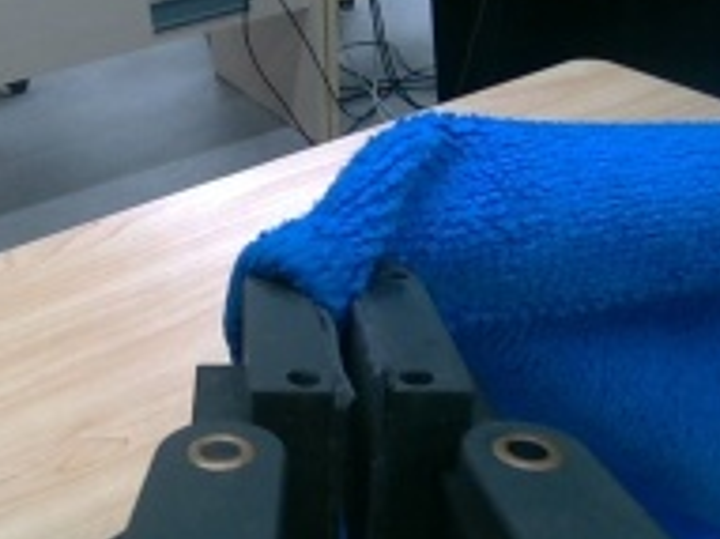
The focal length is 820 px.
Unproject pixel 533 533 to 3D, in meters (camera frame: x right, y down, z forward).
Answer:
(0.012, 0.019, 0.062)

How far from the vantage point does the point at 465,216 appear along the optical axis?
0.11m

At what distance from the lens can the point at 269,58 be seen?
1942 mm

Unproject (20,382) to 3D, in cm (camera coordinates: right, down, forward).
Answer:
(-16.2, 5.4, 37.2)

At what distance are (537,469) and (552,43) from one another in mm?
1684

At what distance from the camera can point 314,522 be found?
0.256ft

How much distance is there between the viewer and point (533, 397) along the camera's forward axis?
0.13 metres

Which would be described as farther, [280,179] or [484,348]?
[280,179]

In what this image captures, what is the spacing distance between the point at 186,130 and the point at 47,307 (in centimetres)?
156.8

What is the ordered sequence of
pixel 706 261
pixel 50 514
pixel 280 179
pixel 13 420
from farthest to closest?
pixel 280 179 > pixel 13 420 > pixel 50 514 > pixel 706 261

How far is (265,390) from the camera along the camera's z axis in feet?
0.26

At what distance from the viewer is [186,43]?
2.41 m

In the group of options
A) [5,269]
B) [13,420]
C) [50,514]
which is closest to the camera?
[50,514]

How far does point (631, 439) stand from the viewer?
12.9 cm

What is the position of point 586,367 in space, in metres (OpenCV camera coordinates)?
(0.032, 0.014, 0.124)

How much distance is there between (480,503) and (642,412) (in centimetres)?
6.7

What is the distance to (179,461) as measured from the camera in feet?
0.22

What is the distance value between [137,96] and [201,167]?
45.7 centimetres

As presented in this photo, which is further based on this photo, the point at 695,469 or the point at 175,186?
the point at 175,186

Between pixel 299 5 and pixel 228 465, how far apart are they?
1.69m

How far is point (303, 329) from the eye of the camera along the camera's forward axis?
0.09 m

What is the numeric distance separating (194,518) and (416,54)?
6.971 ft

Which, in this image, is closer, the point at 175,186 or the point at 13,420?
the point at 13,420
